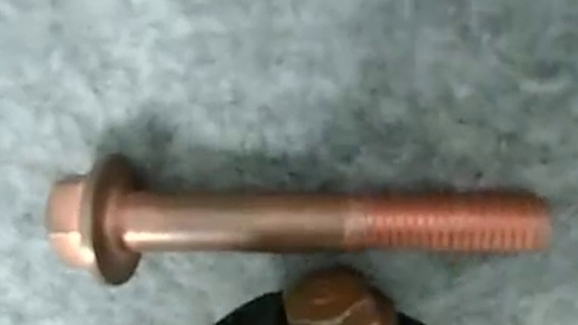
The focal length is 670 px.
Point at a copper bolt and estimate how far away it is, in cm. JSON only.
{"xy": [102, 220], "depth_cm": 10.0}
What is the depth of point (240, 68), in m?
0.10
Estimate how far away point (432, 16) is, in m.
0.09
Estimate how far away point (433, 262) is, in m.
0.11
